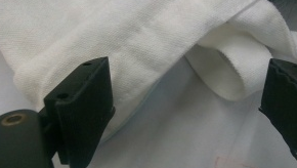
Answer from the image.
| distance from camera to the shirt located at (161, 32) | 11 centimetres |
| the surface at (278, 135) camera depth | 13 centimetres |
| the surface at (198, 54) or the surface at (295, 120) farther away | the surface at (198, 54) |
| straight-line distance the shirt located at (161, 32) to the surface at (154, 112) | 6 centimetres |
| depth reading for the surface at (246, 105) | 14 centimetres |
